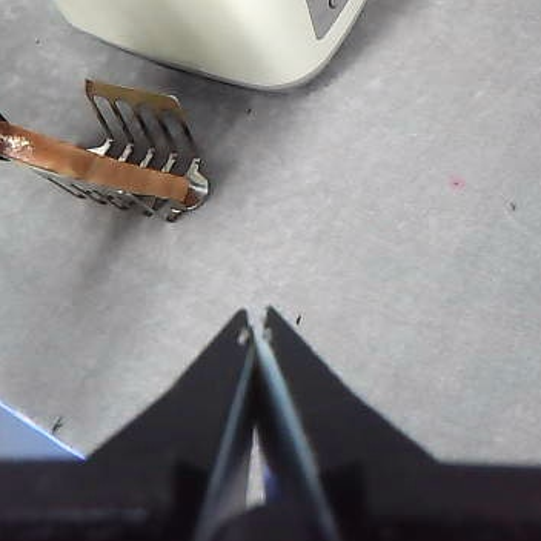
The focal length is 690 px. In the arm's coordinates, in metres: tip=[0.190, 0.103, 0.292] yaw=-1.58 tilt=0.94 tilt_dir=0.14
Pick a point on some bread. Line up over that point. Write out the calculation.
Bread: at (83, 169)
Going straight down, the gripper lands at: (364, 536)
Error right in the picture ~ -0.130 m
Error up in the picture ~ 0.167 m
Picture right, in the arm's axes = (cos(yaw), sin(yaw)) = (cos(-1.58), sin(-1.58)) = (-0.009, -1.000)
Picture up, in the arm's axes = (-sin(yaw), cos(yaw)) = (1.000, -0.009)
Move = error right * picture right + error up * picture up = -0.130 * (-0.009, -1.000) + 0.167 * (1.000, -0.009) = (0.168, 0.128) m
New position = tip + move = (0.190, 0.103) + (0.168, 0.128) = (0.358, 0.231) m
Length of the move = sqrt(0.168**2 + 0.128**2) = 0.211 m
Lined up to begin with (within 0.02 m)? 0.211 >= 0.02, so no
